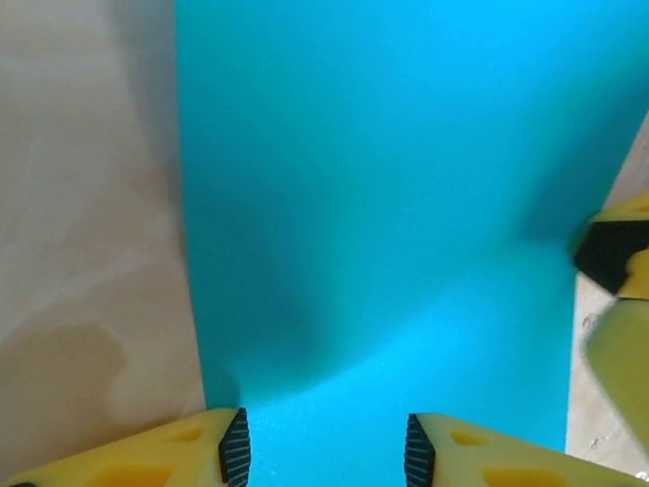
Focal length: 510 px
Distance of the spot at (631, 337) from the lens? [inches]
I'd estimate 3.6 in.

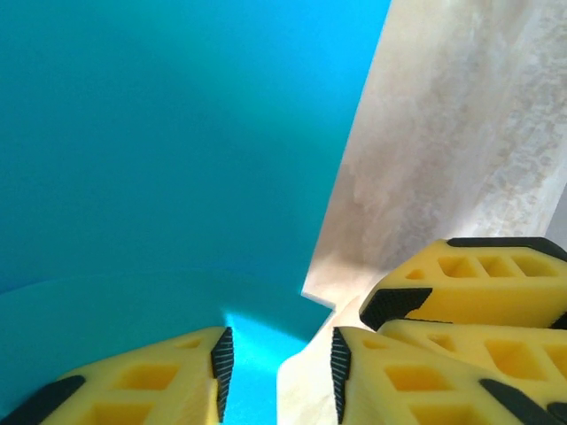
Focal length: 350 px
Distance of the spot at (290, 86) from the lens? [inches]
I'd estimate 3.1 in.

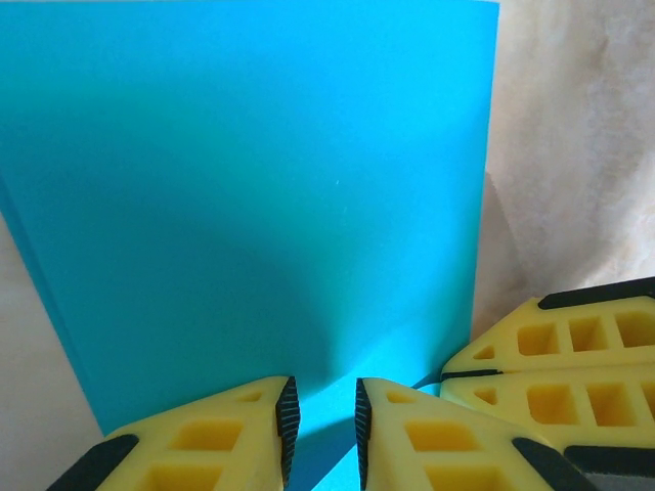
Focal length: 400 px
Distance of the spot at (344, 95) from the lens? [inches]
I'd estimate 3.1 in.

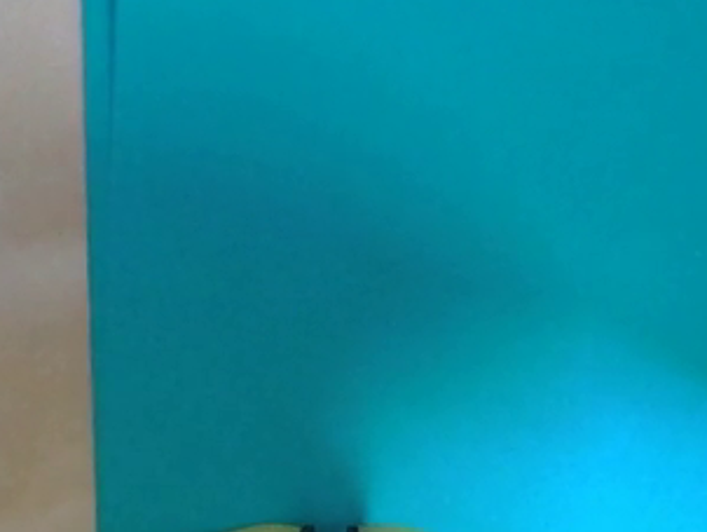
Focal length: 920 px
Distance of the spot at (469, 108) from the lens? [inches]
I'd estimate 3.2 in.

